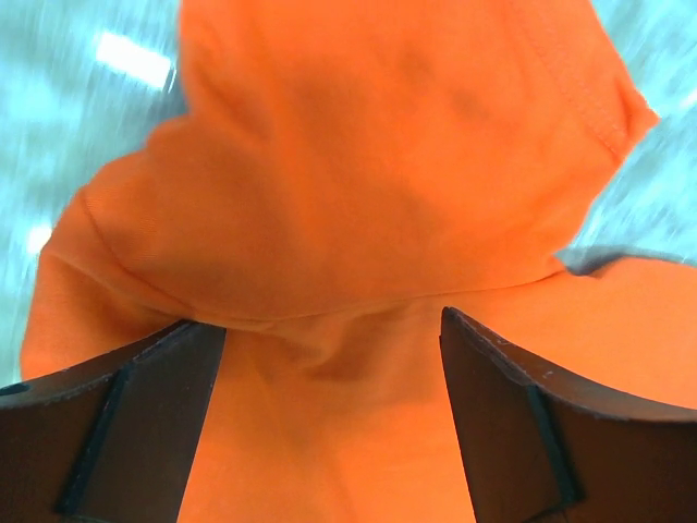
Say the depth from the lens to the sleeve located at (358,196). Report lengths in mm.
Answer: about 150 millimeters
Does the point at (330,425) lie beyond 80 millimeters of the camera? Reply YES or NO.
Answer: YES
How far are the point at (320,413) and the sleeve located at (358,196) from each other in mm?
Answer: about 89 millimeters
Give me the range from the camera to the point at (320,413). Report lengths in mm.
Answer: about 174 millimeters
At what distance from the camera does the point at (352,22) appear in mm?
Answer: about 133 millimeters
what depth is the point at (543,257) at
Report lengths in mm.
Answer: about 180 millimeters
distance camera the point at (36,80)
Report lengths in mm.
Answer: about 115 millimeters
